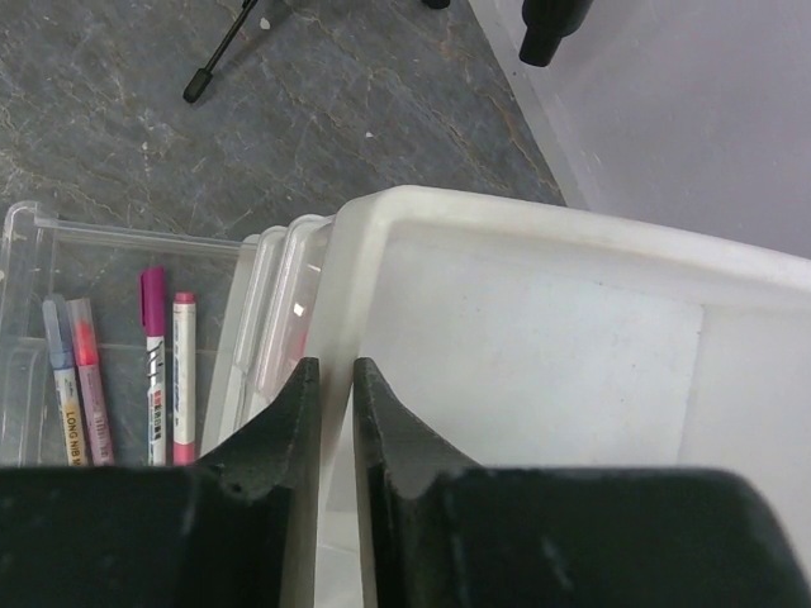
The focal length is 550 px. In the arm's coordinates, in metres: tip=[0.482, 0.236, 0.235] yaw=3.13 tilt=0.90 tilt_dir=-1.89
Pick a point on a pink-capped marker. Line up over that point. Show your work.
Pink-capped marker: pixel (183, 298)
Where the gripper would land: (337, 367)
Error right in the picture: about -0.023 m
Error up in the picture: about 0.014 m
Picture right, in the arm's axes = (cos(yaw), sin(yaw)) = (cos(3.13), sin(3.13)) = (-1.000, 0.012)
Picture up, in the arm's axes = (-sin(yaw), cos(yaw)) = (-0.012, -1.000)
Move = error right * picture right + error up * picture up = -0.023 * (-1.000, 0.012) + 0.014 * (-0.012, -1.000) = (0.023, -0.014) m
New position = tip + move = (0.482, 0.236) + (0.023, -0.014) = (0.505, 0.222) m
Length of the move = sqrt(0.023^2 + (-0.014)^2) = 0.027 m
Lined up already (within 0.02 m)? 0.027 >= 0.02, so no
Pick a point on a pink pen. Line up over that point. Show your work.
Pink pen: pixel (79, 307)
Where the gripper would land: (337, 367)
Error right in the picture: about -0.082 m
Error up in the picture: about 0.009 m
Picture right, in the arm's axes = (cos(yaw), sin(yaw)) = (cos(3.13), sin(3.13)) = (-1.000, 0.012)
Picture up, in the arm's axes = (-sin(yaw), cos(yaw)) = (-0.012, -1.000)
Move = error right * picture right + error up * picture up = -0.082 * (-1.000, 0.012) + 0.009 * (-0.012, -1.000) = (0.082, -0.010) m
New position = tip + move = (0.482, 0.236) + (0.082, -0.010) = (0.564, 0.226) m
Length of the move = sqrt(0.082^2 + (-0.010)^2) = 0.083 m
Lined up already (within 0.02 m)? 0.083 >= 0.02, so no
